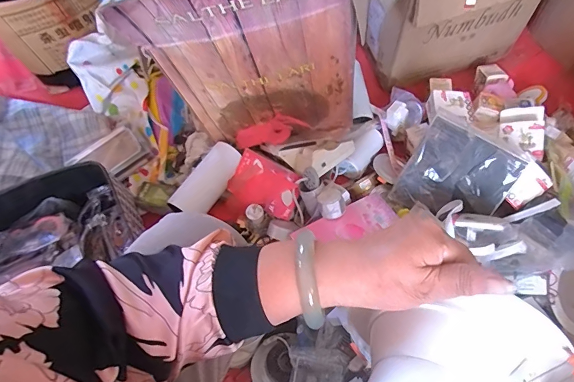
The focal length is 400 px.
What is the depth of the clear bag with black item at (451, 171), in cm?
79.2
